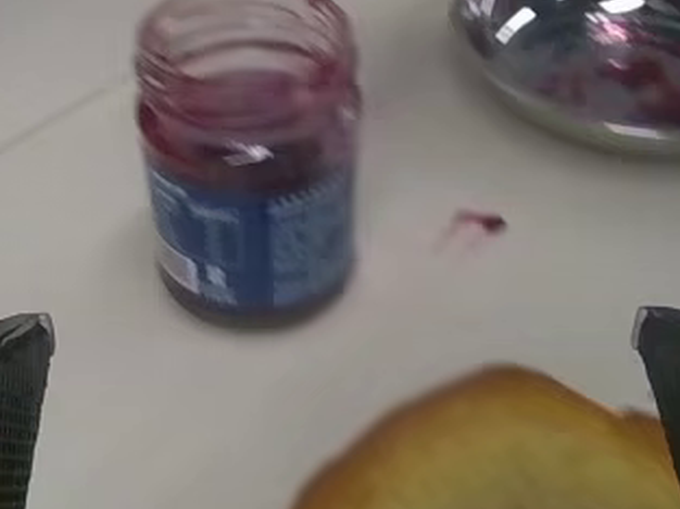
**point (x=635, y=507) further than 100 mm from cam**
yes

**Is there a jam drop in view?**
yes

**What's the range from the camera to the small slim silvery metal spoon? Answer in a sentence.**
I can't tell, because I don't see any small slim silvery metal spoon.

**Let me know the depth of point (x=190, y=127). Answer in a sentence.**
The distance between the lens and point (x=190, y=127) is 195 mm.

